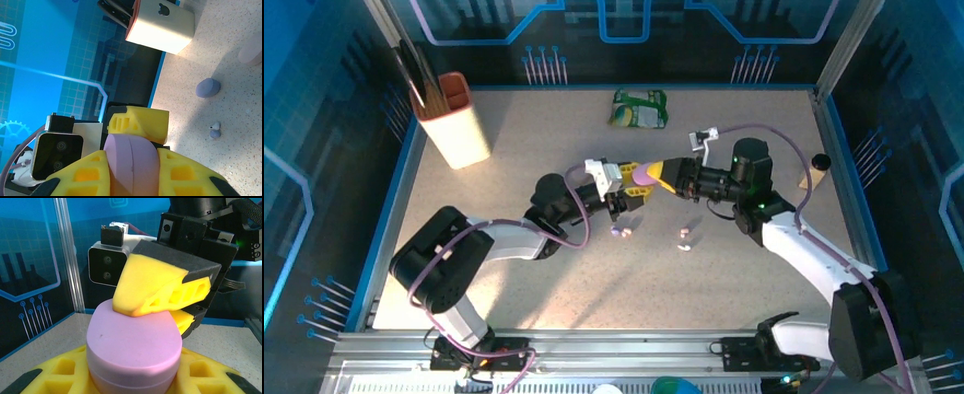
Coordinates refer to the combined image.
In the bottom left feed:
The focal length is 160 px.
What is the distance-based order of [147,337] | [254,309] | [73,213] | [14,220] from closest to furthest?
[147,337] < [14,220] < [254,309] < [73,213]

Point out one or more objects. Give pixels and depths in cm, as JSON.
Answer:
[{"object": "lilac case", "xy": [133, 353], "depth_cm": 5.6}]

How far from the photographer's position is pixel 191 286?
89 mm

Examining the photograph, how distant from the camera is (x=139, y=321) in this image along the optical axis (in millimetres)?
75

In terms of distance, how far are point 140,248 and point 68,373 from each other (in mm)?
79

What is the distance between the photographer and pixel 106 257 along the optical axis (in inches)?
6.42

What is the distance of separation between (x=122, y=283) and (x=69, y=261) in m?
0.721

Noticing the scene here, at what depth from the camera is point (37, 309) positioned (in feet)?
1.992

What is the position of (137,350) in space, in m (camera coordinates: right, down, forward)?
(0.002, 0.020, 0.057)

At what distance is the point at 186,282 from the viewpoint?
0.083m

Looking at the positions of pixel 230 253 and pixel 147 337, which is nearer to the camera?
pixel 147 337

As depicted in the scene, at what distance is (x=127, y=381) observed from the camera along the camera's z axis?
0.174 feet

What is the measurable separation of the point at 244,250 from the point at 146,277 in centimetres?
16.5

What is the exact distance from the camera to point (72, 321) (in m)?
0.675

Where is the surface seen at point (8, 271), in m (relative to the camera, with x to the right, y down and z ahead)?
(-0.392, -0.079, 0.505)

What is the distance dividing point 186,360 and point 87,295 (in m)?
0.772

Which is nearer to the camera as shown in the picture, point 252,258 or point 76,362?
point 76,362

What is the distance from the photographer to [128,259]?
0.299ft
